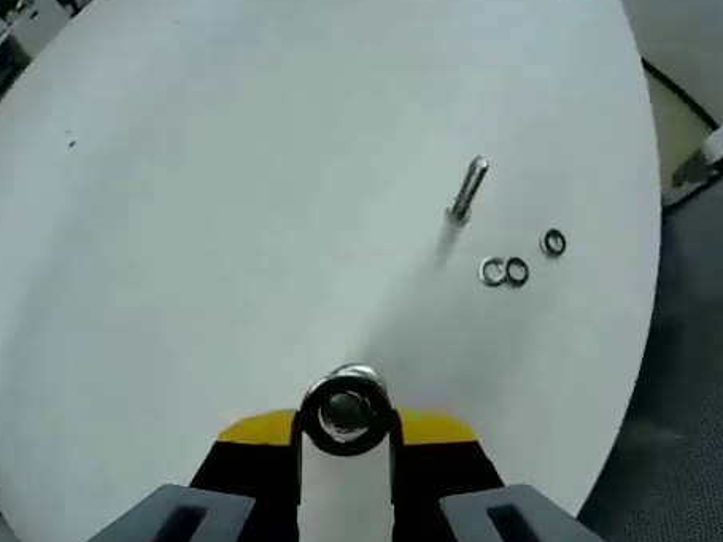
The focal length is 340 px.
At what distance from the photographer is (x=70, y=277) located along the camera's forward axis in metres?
0.219

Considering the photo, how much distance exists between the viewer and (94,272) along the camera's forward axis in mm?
219

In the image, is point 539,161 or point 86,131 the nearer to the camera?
point 539,161

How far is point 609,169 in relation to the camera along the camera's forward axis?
0.227 m

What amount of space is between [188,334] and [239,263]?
0.200 feet

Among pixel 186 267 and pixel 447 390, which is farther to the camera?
pixel 186 267

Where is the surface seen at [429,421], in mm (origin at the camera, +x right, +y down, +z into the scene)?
(22, 46, 95)

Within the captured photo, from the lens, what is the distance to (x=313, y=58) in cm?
27.0

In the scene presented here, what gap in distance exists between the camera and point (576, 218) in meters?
0.215

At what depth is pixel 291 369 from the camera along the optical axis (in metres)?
0.196

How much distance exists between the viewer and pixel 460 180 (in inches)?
8.90

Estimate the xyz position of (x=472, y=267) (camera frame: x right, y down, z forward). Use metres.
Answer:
(0.072, -0.002, 0.209)

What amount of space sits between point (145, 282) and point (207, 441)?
12.5 centimetres

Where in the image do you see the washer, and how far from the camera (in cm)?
[342, 414], 12.6 cm

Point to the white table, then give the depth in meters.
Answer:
(208, 159), 0.241 meters

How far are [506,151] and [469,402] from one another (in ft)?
0.599

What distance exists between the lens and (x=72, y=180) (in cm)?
25.1

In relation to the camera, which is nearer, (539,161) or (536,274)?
(536,274)

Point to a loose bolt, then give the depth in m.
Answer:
[467,186], 0.178 m

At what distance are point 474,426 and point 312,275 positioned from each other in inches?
5.49

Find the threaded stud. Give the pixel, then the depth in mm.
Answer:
[353, 382], 130 mm
